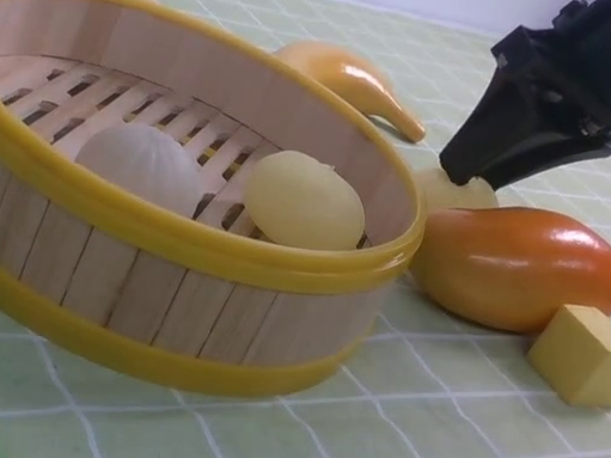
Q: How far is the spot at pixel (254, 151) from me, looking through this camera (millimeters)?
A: 551 millimeters.
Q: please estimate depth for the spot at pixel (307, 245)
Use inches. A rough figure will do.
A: Roughly 17 inches.
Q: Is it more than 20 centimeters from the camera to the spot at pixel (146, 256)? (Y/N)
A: Y
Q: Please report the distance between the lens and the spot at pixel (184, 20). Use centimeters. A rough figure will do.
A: Roughly 55 centimeters from the viewpoint.
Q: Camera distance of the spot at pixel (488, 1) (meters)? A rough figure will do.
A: The depth is 1.13 meters.
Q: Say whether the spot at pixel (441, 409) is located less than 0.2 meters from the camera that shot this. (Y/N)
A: N
